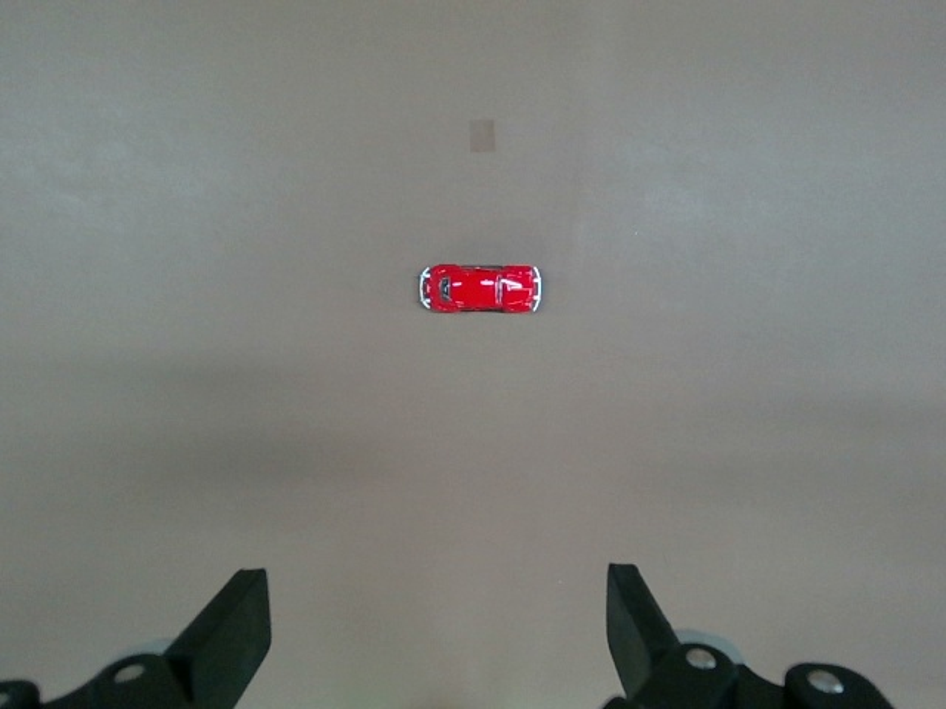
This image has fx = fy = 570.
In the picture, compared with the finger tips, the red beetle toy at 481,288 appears higher.
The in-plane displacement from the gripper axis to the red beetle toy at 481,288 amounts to 0.5 inches right and 3.8 inches up.
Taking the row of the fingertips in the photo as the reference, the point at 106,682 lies below it.
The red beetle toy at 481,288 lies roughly 15.6 inches from the fingertips.
